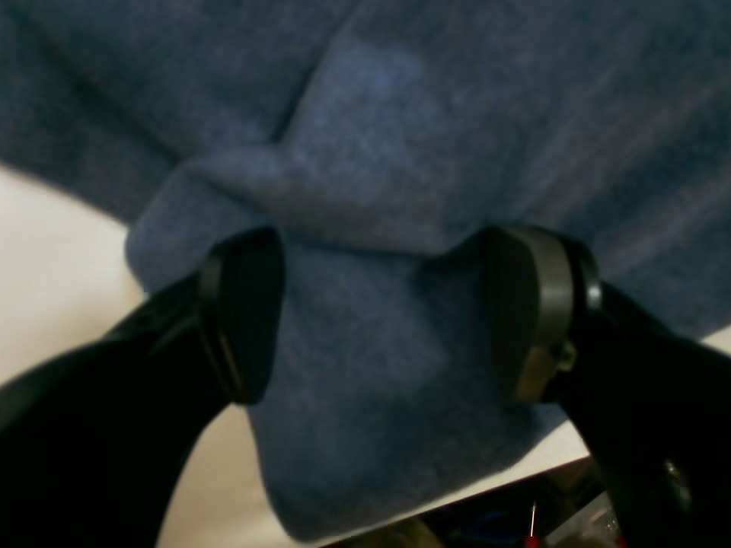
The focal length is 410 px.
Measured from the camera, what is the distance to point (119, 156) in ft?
0.408

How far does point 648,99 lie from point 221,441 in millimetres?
209

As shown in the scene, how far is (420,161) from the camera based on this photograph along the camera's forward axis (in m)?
0.096

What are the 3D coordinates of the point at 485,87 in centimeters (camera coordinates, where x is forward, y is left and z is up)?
(8.8, -2.6, 4.0)

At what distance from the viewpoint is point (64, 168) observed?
5.08 inches

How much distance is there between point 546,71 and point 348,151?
0.151 ft

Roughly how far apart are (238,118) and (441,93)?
0.052 metres

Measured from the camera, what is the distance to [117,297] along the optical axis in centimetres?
17.2

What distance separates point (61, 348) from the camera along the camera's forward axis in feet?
0.663

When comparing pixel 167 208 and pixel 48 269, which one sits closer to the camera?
pixel 167 208

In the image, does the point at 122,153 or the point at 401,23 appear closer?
the point at 401,23

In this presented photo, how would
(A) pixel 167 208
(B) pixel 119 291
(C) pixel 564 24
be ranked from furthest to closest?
(B) pixel 119 291, (A) pixel 167 208, (C) pixel 564 24

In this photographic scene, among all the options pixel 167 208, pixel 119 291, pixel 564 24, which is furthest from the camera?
pixel 119 291

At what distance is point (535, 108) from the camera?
8.9 centimetres

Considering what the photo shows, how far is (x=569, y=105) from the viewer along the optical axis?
87 millimetres

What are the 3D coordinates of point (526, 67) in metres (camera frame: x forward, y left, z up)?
(0.085, -0.034, 0.044)

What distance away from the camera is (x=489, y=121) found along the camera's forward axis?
9.1 centimetres

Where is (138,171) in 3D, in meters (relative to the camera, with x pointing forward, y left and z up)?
(0.125, 0.066, 0.030)

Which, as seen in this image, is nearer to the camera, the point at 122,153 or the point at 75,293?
the point at 122,153

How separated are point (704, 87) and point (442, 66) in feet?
0.182

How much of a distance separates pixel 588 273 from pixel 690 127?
4.7cm

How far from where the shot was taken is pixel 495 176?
96 millimetres
